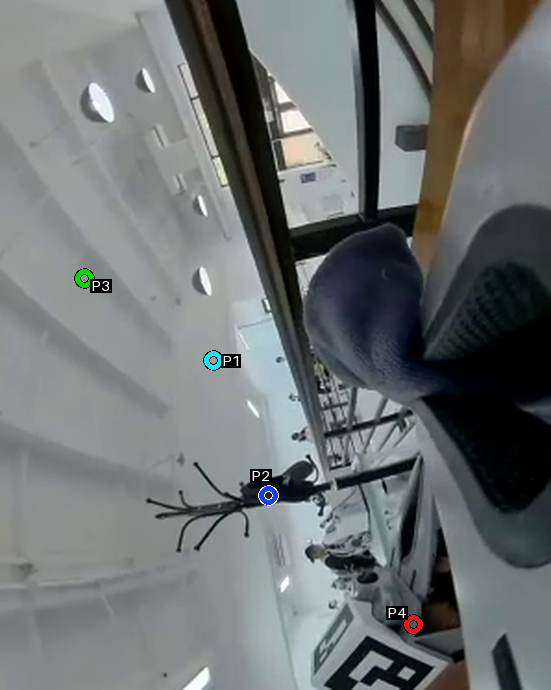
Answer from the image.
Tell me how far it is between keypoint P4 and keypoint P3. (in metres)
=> 5.54 m
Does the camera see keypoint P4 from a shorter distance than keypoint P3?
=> yes
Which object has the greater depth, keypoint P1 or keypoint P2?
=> keypoint P1
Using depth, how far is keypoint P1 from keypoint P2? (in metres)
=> 5.37 m
